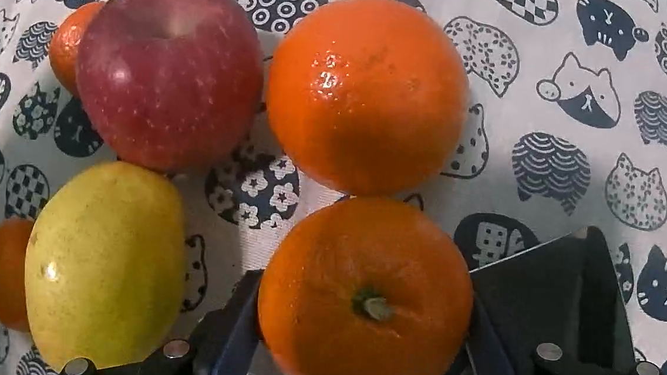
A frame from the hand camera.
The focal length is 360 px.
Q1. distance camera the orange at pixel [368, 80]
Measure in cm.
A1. Around 9.5 centimetres.

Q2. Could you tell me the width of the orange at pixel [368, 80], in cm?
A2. Around 6.1 centimetres.

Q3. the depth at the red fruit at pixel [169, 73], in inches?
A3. Around 3.5 inches.

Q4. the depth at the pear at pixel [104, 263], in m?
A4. Around 0.080 metres.

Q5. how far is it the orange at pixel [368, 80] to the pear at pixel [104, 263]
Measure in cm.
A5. Around 8.9 centimetres.

